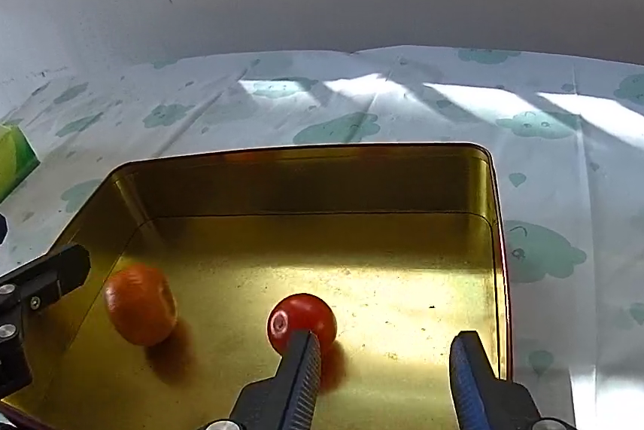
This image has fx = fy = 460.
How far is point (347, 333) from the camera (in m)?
0.215
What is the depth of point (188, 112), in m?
0.421
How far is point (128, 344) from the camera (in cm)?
22.0
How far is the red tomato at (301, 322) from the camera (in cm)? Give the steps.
True span ≈ 3.0 cm
Edges: (267, 325), (336, 321)
Apparent span = sqrt((336 - 267)^2 + (325 - 321)^2) = 69 px
Depth = focal length * true span / apparent span = 460 * 3.0 / 69 = 20.0 cm
